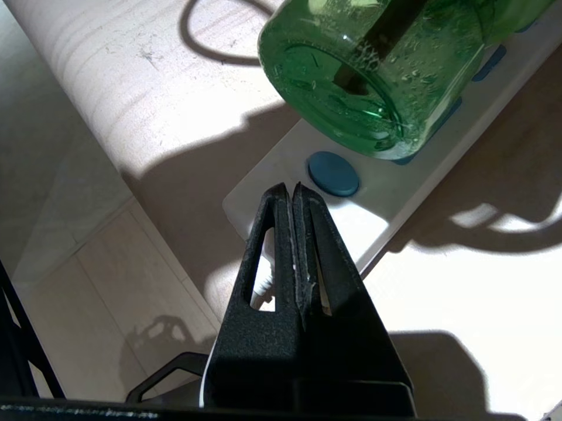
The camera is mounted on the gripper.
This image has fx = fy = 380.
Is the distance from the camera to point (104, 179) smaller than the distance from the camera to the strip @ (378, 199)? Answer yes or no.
No
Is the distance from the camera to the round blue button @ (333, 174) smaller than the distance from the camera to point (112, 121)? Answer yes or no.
Yes
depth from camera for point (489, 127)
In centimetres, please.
I'd say 14.7 centimetres.
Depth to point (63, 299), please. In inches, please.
I'd say 38.1 inches.
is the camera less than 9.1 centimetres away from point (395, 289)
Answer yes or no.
No
